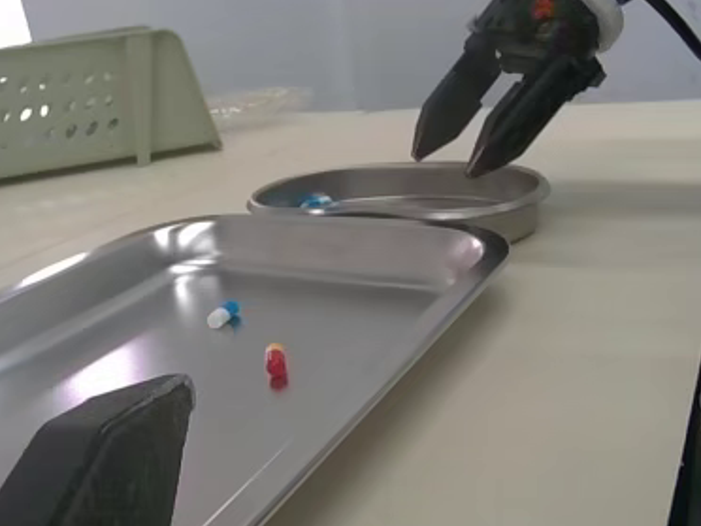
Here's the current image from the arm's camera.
[INFO] the spot at pixel (74, 344) depth (from camera) (centimeters): 33.3
[INFO] farther from lens, the spot at pixel (85, 502) or the spot at pixel (475, 453): spot at pixel (475, 453)
[INFO] the spot at pixel (289, 230) depth (centimeters): 38.2
